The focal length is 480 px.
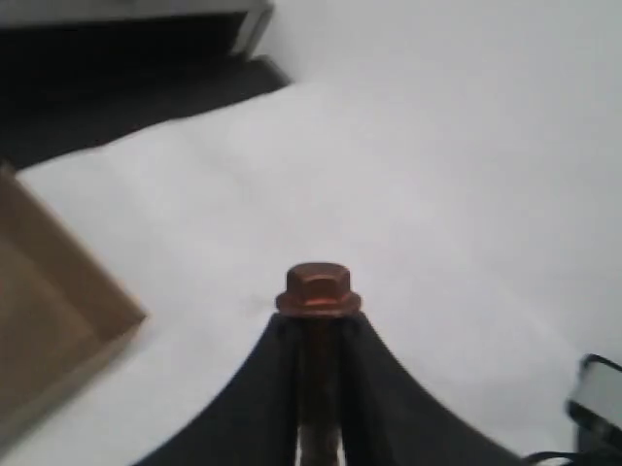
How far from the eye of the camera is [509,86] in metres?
0.551

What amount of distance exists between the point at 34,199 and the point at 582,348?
0.656 meters

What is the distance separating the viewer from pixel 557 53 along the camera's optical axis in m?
0.513

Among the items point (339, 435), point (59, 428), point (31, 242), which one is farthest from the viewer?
point (31, 242)

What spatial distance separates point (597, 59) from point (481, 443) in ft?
1.778

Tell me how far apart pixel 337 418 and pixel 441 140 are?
554 millimetres

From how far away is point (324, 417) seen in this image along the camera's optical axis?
10.6 centimetres

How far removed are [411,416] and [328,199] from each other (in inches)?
19.73

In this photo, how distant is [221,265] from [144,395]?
0.131 metres

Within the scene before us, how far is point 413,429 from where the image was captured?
68 mm

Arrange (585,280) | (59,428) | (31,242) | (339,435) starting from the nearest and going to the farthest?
(339,435), (59,428), (31,242), (585,280)

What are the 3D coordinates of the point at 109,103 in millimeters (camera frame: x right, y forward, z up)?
(-203, 486, 110)

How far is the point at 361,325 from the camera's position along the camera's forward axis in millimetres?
105

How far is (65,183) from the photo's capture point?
400mm

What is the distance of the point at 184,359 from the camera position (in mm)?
360

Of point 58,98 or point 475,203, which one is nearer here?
point 58,98

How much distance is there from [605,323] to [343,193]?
1.216 ft

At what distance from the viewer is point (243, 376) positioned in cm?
8.5

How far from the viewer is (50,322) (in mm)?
325

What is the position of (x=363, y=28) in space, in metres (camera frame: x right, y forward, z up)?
(0.066, 0.607, 0.232)

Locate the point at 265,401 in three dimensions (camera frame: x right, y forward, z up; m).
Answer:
(-0.007, 0.077, -0.030)

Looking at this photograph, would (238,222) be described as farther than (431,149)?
No

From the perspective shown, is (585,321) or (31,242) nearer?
(31,242)
